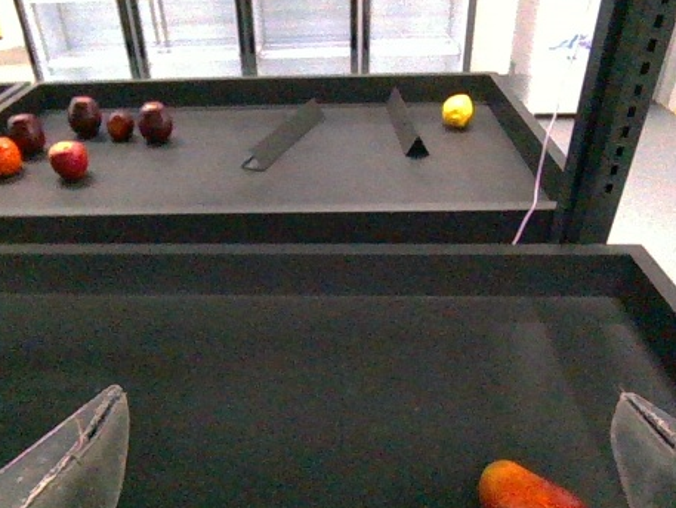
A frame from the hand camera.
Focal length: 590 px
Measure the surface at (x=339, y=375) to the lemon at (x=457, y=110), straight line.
Around 86.0 centimeters
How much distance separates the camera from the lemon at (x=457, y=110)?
Around 136.3 centimeters
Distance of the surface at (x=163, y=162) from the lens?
Around 123.1 centimeters
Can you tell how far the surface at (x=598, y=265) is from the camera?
Around 80.3 centimeters
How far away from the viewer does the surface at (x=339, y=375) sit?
Around 69.6 centimeters
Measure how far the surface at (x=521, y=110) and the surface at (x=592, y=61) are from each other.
Around 56.5 centimeters
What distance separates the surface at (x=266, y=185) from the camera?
Around 111.9 centimeters
